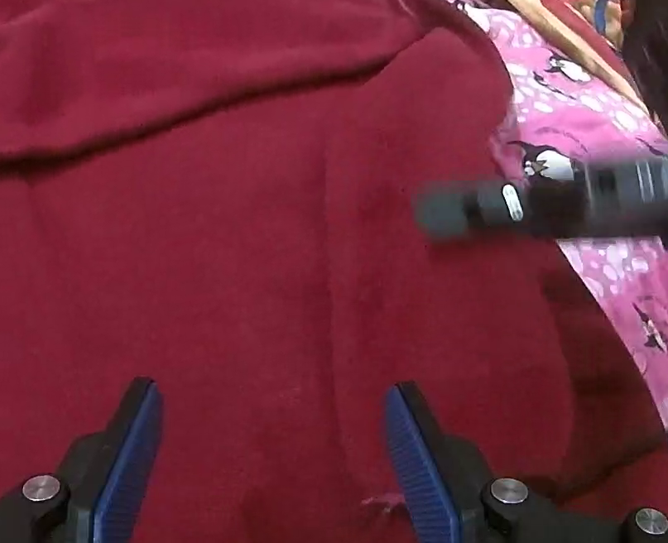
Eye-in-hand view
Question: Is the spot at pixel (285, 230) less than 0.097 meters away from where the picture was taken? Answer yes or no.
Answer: No

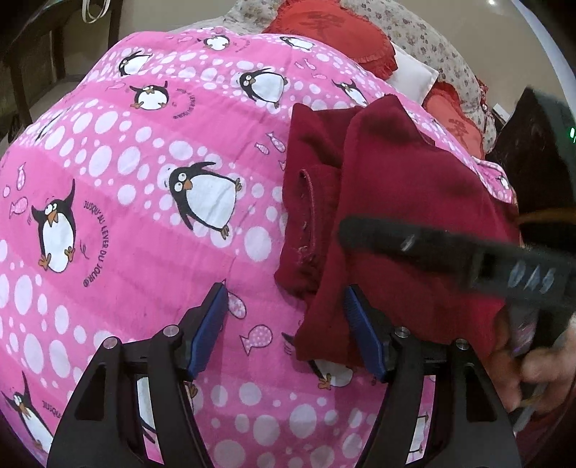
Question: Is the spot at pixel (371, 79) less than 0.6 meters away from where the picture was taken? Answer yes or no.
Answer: Yes

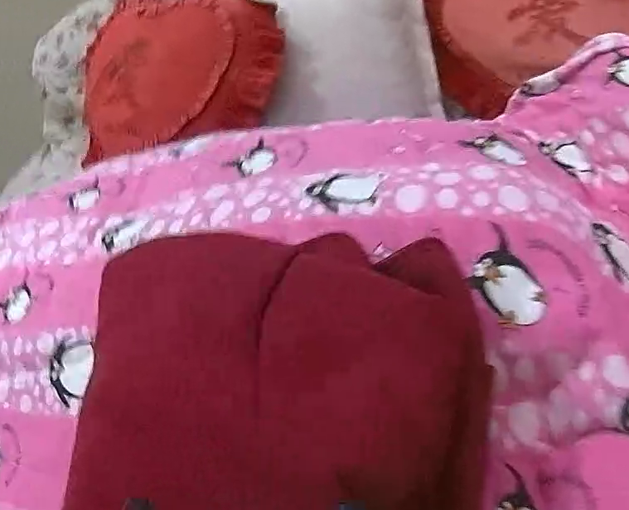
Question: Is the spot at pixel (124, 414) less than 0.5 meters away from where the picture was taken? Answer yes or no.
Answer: Yes

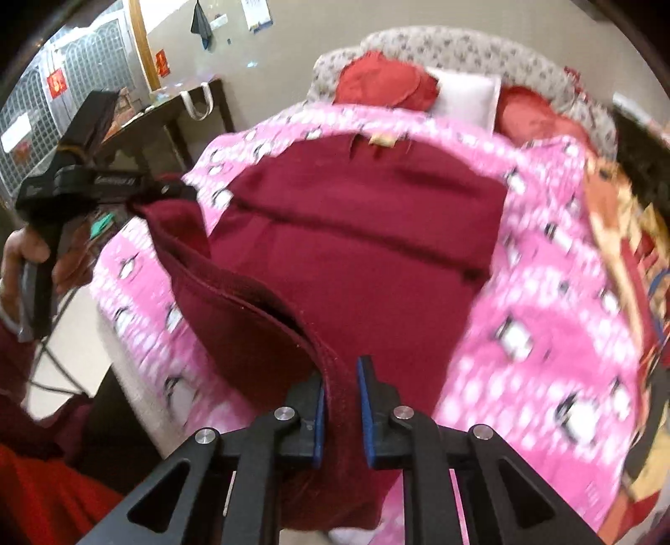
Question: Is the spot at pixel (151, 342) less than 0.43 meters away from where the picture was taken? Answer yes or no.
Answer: Yes

